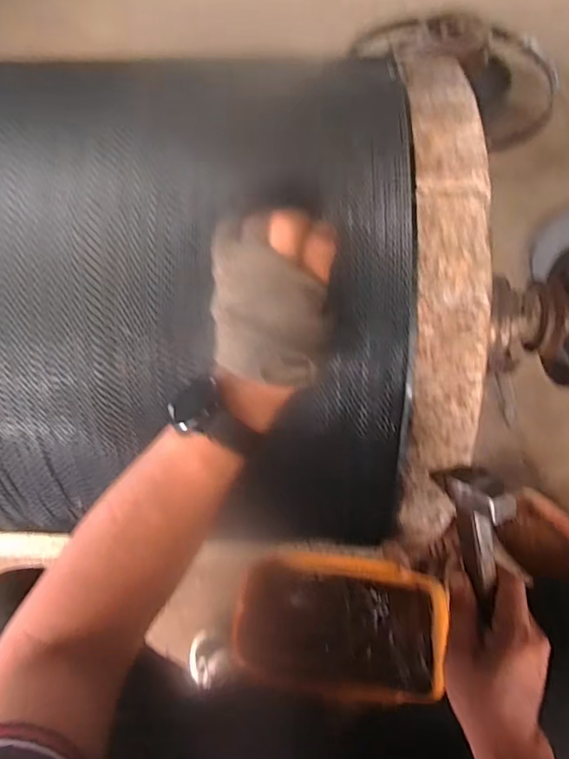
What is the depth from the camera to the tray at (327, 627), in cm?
56.5
